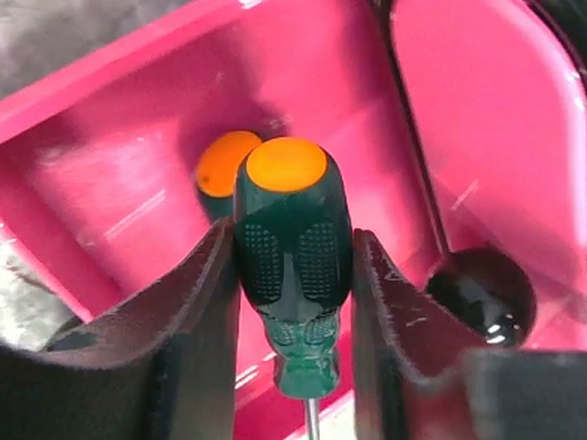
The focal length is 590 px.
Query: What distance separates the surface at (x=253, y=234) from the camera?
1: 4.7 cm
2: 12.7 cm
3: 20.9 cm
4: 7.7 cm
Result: 2
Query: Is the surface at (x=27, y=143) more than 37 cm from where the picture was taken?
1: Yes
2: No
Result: 2
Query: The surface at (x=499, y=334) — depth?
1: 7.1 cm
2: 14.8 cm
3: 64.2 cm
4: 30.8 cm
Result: 2
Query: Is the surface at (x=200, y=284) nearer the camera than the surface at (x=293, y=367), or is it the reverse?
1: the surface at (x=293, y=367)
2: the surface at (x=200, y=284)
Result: 2
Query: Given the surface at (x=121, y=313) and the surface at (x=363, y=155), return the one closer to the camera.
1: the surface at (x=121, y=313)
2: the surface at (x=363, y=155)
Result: 1
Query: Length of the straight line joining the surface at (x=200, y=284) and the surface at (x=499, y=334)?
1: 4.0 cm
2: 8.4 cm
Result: 2
